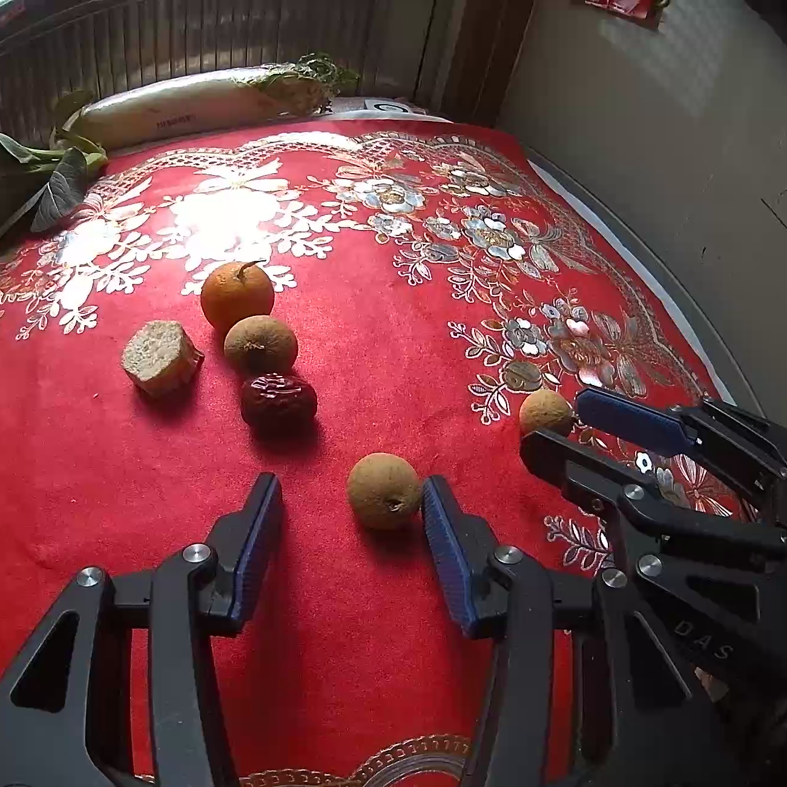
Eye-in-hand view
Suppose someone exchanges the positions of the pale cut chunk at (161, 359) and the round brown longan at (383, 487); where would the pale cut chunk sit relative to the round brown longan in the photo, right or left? Right.
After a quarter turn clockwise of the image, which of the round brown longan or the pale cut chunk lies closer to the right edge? The pale cut chunk.
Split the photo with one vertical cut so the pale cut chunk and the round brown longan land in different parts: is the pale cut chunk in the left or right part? Left.
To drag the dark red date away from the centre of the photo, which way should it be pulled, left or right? Left.
